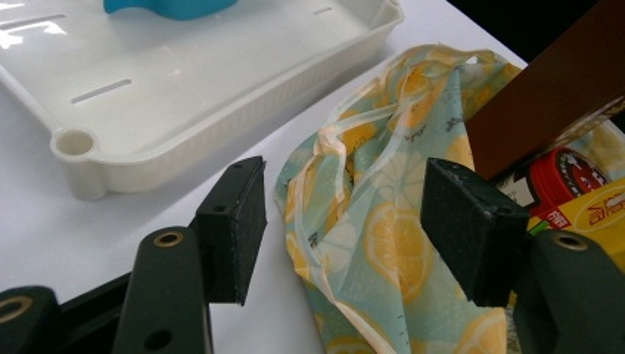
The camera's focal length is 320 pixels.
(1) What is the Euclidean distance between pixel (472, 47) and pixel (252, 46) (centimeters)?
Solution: It comes to 32.1 centimeters.
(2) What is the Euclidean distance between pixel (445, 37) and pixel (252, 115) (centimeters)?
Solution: It comes to 33.5 centimeters.
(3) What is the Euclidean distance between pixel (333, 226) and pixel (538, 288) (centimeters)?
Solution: It comes to 10.2 centimeters.
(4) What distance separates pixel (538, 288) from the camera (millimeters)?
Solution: Looks like 61 millimeters.
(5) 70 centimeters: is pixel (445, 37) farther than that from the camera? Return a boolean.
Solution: false
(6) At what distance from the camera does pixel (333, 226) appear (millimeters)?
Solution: That's 158 millimeters.
